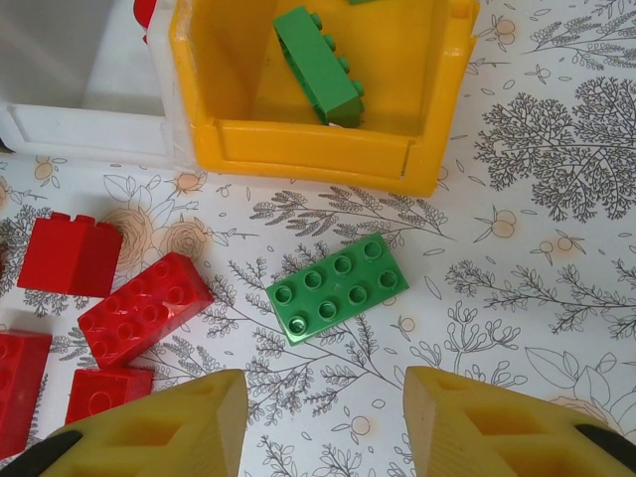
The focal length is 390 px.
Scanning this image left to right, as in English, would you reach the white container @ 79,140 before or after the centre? before
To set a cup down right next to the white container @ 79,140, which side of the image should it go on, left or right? left
